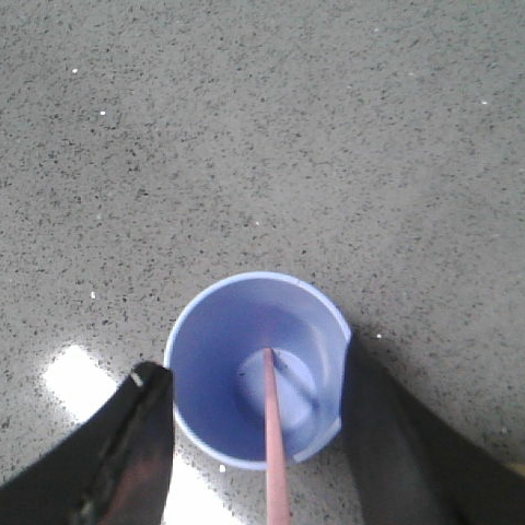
remaining stroke from the jaw tips to the cup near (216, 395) (centimeters) = 13
required lateral move for the cup = left
finger-to-chopstick gap (centimeters) = 11
